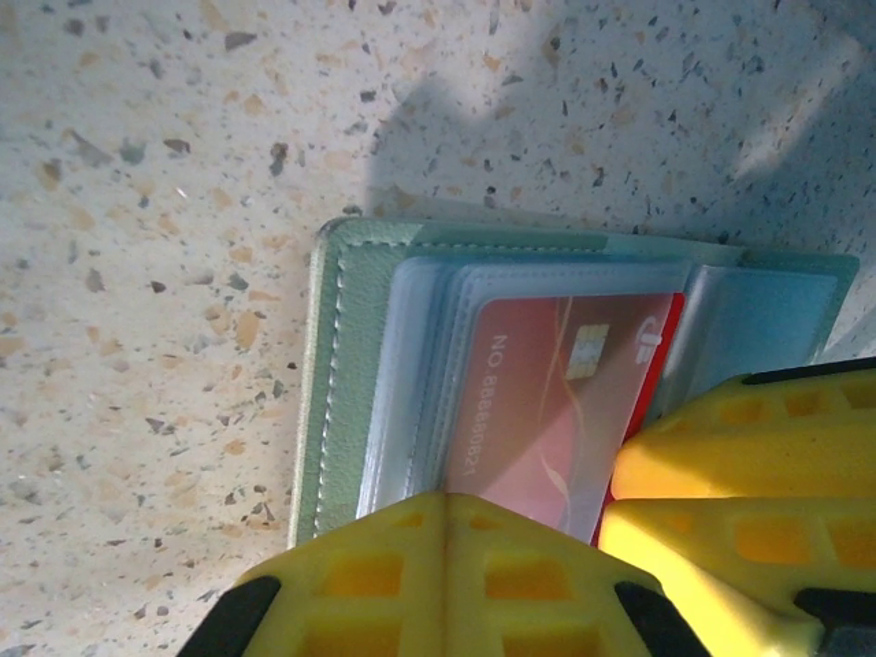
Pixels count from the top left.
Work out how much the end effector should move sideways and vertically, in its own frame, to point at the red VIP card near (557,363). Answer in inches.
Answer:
right 0.8 inches; up 0.9 inches
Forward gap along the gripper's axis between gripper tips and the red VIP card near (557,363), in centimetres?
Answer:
1.5 centimetres
